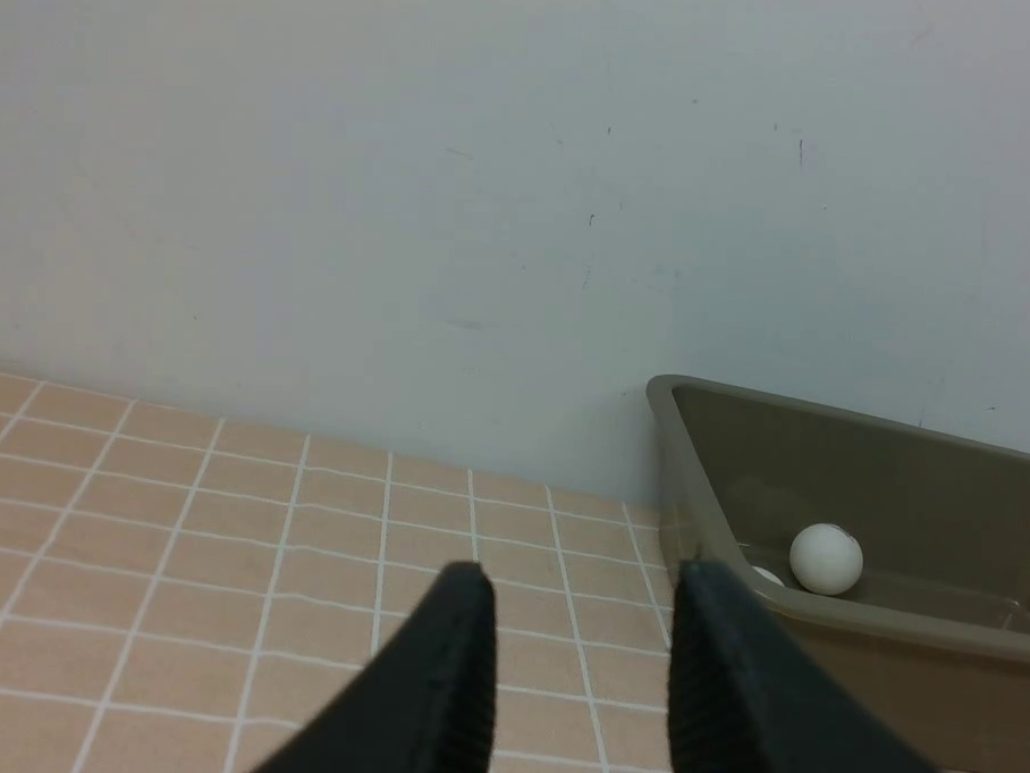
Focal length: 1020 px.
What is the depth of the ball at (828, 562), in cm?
55.1
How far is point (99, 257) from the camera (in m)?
0.558
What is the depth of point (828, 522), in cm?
62.7
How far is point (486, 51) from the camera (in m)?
0.529
